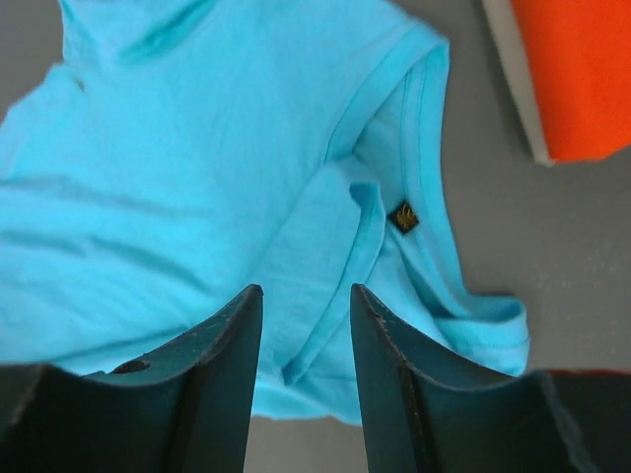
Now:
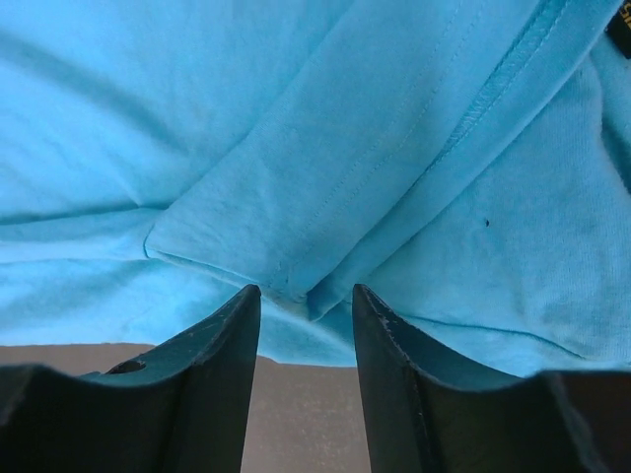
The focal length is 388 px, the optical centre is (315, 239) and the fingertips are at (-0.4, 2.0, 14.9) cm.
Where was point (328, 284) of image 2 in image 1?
[296, 362]
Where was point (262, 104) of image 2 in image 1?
[251, 267]
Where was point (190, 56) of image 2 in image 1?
[215, 246]
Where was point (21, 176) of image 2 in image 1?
[120, 318]
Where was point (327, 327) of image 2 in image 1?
[299, 391]
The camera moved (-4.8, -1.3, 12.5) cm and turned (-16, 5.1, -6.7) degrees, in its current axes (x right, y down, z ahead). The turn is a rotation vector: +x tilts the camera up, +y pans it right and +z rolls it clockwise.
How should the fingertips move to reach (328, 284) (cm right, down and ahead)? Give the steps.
Same point in image 1: (296, 362)
Lens distortion: small
Corrected for the turn = (296, 362) rotated by (16, -5.1, 6.7) degrees = (255, 246)
Disparity in x = 255 - 328 = -73 px
Pixels from centre = 255 - 315 = -60 px
Depth = (focal length · move right - pixels from centre · move ahead) / disparity = (388 · (-4.8) - (-60) · 12.5) / (-73) = (-1862.4 - (-750)) / (-73) = -1112.4 / (-73) = 15.2 cm
Right of the camera = (x - centre x) · depth / focal length = (328 - 315) · 15.2 / 388 = 0.5 cm
Down from the camera = (y - centre y) · depth / focal length = (284 - 239) · 15.2 / 388 = 1.8 cm
Offset = (right, down, depth) - fingertips = (0.5, 1.8, 15.2) - (-0.4, 2.0, 14.9) = (0.9, -0.2, 0.3) cm
Would the fingertips close on that exact spot? yes
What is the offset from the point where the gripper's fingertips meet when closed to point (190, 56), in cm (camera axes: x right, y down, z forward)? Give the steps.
Same point in image 1: (215, 246)
Lens distortion: small
Corrected for the turn = (215, 246) rotated by (16, -5.1, 6.7) degrees = (179, 119)
Disparity in y = 119 - 56 = 63 px
Pixels from centre = 119 - 239 = -120 px
Depth = (focal length · move down - pixels from centre · move ahead) / disparity = (388 · (-1.3) - (-120) · 12.5) / 63 = (-504.4 - (-1500)) / 63 = 995.6 / 63 = 15.8 cm
Right of the camera = (x - centre x) · depth / focal length = (190 - 315) · 15.8 / 388 = -5.1 cm
Down from the camera = (y - centre y) · depth / focal length = (56 - 239) · 15.8 / 388 = -7.5 cm
Offset = (right, down, depth) - fingertips = (-5.1, -7.5, 15.8) - (-0.4, 2.0, 14.9) = (-4.7, -9.5, 0.9) cm
Would the fingertips close on that exact spot? no
